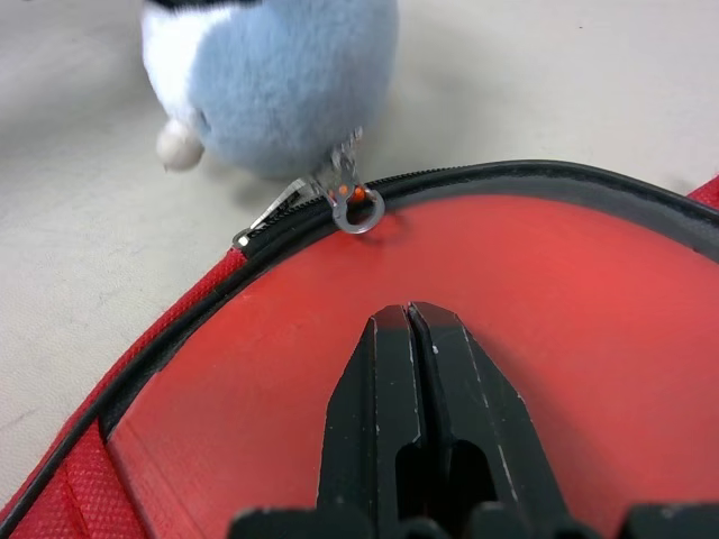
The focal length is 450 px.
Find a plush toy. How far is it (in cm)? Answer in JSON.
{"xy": [265, 83], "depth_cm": 10.4}
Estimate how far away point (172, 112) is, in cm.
11.8
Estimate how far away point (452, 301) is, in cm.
10.5
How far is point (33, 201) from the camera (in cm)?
16.6
